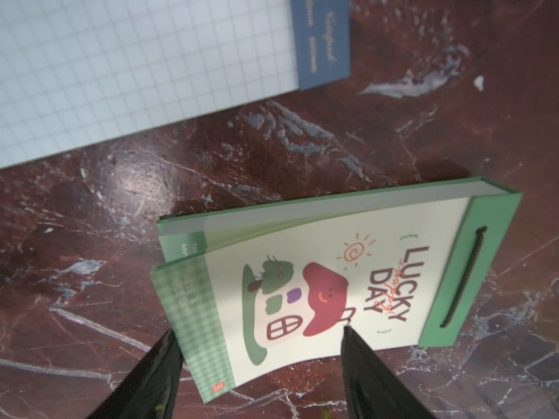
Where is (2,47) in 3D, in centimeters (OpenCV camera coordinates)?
(-7.2, -3.9, 5.4)

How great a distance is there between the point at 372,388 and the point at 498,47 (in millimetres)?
119

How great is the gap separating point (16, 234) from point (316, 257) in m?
0.126

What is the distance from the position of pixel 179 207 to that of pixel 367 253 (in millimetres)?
84

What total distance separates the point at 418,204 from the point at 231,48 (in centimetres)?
8.7

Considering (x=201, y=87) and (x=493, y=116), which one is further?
(x=493, y=116)

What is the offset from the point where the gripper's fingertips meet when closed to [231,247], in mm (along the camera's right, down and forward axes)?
(-11, -36, -7)

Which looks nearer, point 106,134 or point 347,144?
point 106,134

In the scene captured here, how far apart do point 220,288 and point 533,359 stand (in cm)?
28.0

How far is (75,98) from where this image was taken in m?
0.062

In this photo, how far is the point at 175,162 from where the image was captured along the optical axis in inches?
3.49

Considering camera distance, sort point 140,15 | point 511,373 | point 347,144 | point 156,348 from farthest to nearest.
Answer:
point 511,373
point 347,144
point 156,348
point 140,15

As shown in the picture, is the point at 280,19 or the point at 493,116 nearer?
the point at 280,19

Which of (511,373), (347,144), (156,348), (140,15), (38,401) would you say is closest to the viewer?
(140,15)

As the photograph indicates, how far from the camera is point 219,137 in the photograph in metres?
0.088

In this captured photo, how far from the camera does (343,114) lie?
93 millimetres

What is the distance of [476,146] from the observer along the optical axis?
111mm

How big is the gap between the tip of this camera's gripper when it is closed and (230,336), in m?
0.019

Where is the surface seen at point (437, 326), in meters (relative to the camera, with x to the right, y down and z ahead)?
(0.088, 0.061, 0.142)

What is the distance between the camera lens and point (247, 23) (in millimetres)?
62

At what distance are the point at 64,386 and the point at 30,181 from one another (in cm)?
13.1

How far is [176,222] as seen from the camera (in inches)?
3.73

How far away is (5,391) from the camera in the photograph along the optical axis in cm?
13.0

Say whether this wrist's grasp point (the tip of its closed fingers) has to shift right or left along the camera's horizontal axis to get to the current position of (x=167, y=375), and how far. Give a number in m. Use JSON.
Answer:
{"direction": "left", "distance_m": 0.031}

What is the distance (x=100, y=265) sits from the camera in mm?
103

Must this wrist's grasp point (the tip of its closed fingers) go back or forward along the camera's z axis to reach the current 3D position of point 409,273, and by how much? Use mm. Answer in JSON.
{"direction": "forward", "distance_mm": 23}

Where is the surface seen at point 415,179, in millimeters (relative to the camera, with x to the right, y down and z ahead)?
(62, -13, 113)
